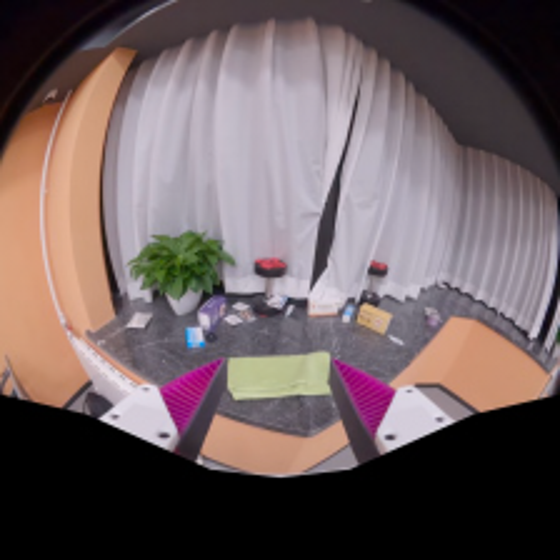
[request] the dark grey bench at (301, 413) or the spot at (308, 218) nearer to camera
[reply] The dark grey bench at (301, 413) is in front.
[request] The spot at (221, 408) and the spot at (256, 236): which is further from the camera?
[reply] The more distant is the spot at (256, 236).
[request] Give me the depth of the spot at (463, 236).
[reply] The depth is 153.3 cm.
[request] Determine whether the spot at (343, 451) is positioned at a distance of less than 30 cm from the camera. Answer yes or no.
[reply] No.
